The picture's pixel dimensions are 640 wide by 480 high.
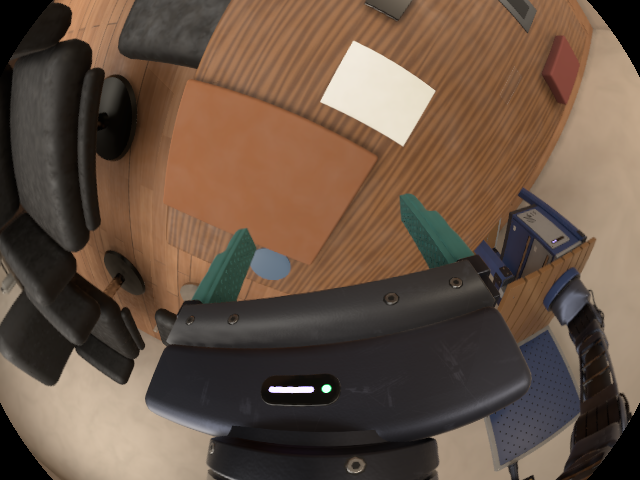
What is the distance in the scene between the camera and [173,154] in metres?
0.265

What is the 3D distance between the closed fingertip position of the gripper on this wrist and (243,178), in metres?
0.196

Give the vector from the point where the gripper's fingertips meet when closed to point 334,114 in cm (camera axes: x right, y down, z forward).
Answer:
(1.7, -15.3, 10.0)

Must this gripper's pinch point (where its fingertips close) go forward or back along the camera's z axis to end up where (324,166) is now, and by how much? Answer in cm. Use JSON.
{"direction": "forward", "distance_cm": 13.1}

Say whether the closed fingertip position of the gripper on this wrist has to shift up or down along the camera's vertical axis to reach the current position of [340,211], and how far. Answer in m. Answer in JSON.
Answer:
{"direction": "up", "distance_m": 0.031}

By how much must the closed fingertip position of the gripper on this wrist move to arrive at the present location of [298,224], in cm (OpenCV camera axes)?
(-3.6, -1.2, 18.4)

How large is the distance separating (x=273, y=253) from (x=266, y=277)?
0.066 meters

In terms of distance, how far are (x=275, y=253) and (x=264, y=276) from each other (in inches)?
2.61

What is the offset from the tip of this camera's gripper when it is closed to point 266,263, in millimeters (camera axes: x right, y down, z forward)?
(-103, 56, 244)

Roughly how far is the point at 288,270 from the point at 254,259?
0.068 meters

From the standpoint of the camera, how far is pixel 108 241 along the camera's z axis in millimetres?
1415

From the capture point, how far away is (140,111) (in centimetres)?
83.7

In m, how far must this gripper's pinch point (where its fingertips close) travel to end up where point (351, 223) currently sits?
0.201

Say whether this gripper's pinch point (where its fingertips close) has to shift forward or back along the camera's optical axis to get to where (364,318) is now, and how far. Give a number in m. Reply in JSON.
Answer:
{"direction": "back", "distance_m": 0.098}

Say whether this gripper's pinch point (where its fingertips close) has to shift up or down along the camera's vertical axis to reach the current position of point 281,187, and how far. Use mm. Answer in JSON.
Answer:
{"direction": "up", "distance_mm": 63}

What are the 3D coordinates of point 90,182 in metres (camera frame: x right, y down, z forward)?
(-1.028, -0.257, 0.548)

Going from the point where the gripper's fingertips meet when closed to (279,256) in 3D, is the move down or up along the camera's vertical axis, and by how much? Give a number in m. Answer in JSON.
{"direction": "down", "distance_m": 0.042}

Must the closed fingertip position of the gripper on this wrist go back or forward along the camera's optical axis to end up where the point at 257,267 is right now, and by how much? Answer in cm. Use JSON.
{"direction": "forward", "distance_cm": 25.1}

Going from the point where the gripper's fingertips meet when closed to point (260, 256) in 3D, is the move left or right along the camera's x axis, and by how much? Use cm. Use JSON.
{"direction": "left", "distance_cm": 11.2}

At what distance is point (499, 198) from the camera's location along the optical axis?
30.5cm
